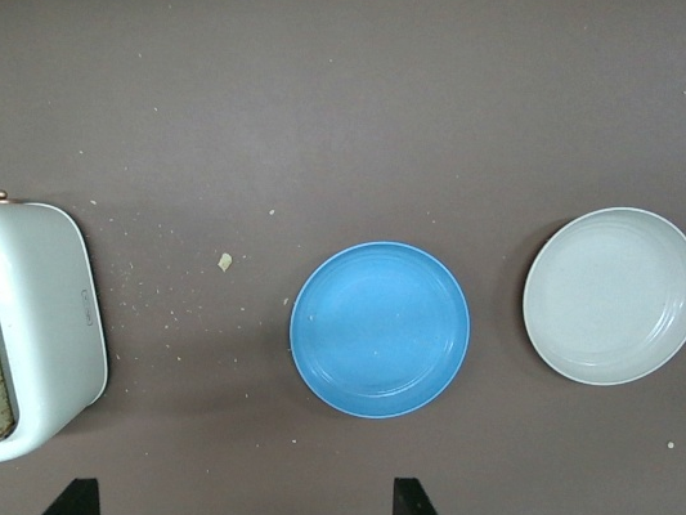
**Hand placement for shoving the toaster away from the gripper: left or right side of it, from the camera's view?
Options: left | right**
right

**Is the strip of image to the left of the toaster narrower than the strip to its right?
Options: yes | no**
yes

